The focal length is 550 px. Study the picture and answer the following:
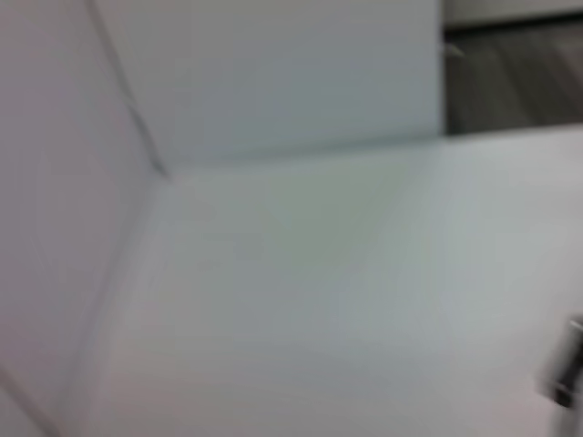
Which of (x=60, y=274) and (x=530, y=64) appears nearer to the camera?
(x=60, y=274)

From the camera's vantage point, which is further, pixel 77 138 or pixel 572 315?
pixel 77 138

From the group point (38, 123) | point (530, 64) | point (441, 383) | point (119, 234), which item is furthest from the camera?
point (530, 64)

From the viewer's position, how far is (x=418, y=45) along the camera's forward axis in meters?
0.648

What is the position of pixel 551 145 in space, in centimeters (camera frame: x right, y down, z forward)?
(30.7, -8.7, 64.6)

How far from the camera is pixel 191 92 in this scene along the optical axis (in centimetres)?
72.3

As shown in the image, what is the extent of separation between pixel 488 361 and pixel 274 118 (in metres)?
0.417

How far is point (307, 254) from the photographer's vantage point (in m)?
0.578

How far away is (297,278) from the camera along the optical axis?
556 millimetres

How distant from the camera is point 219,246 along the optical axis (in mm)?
609

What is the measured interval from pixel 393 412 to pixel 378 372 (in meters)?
0.037

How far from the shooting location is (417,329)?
48.8cm

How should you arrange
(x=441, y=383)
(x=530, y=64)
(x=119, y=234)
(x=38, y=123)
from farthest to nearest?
(x=530, y=64)
(x=119, y=234)
(x=38, y=123)
(x=441, y=383)

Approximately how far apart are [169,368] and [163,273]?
0.121 metres

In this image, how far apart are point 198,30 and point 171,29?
0.032m

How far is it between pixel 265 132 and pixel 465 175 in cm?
26.8

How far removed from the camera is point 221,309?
0.542 m

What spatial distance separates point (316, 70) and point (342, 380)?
0.386 metres

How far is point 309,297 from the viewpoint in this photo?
0.535 meters

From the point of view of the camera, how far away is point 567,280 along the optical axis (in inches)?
19.69

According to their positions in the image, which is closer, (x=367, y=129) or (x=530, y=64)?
(x=367, y=129)

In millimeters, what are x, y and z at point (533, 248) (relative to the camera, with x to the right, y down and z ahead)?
(237, 26, 535)

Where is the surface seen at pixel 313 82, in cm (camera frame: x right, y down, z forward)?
(3.5, -17.3, 69.5)
